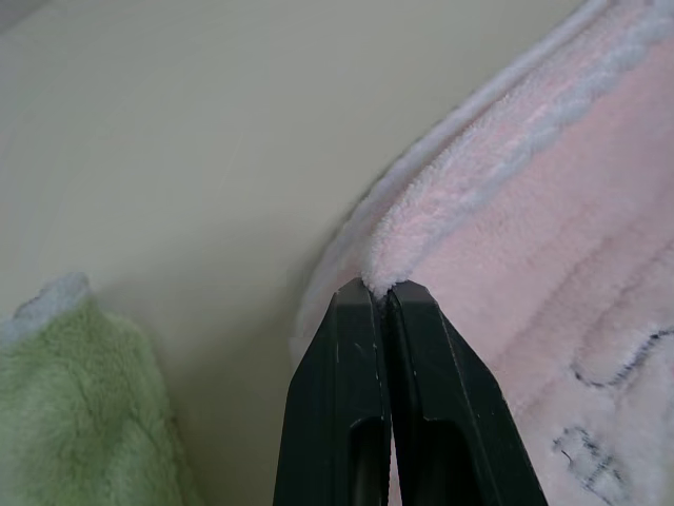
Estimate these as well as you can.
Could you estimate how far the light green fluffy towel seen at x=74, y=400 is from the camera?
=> Roughly 4.2 in from the viewpoint.
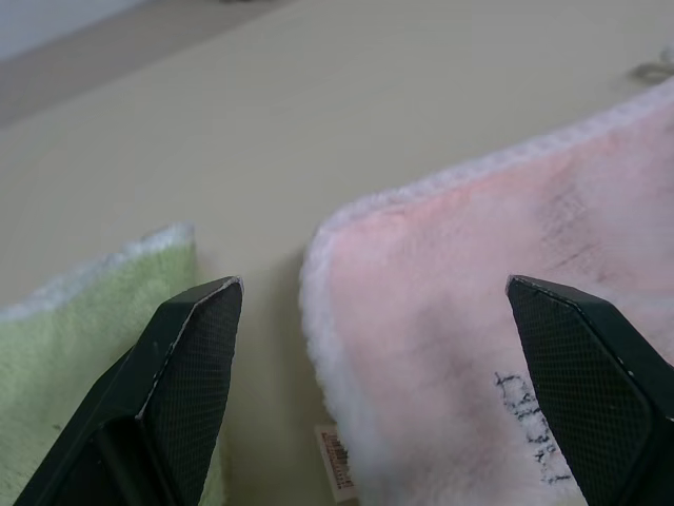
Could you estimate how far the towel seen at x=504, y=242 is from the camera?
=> Roughly 6.4 in from the viewpoint.
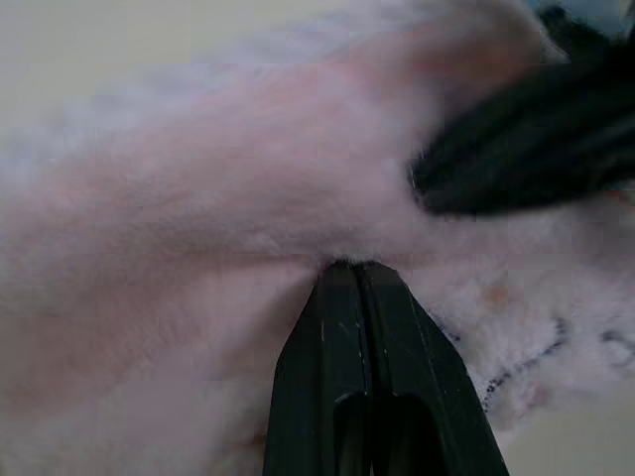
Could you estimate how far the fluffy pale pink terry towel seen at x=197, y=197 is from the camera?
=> Roughly 3.0 in from the viewpoint.
